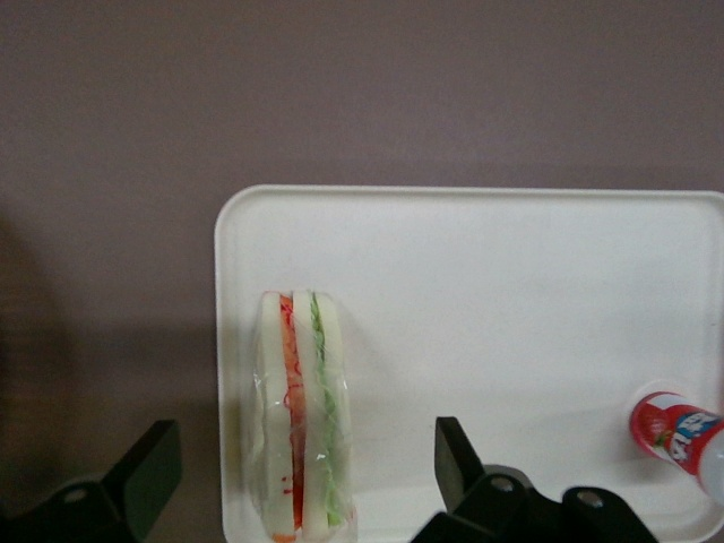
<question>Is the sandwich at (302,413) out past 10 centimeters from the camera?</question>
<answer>yes</answer>
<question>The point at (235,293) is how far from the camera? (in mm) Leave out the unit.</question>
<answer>295</answer>
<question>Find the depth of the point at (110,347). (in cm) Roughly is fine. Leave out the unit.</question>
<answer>29</answer>
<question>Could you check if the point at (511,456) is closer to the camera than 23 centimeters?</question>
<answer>no</answer>
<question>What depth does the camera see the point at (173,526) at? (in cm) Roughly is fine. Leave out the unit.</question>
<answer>31</answer>
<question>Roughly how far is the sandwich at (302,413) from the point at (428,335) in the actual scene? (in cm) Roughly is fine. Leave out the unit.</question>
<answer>11</answer>
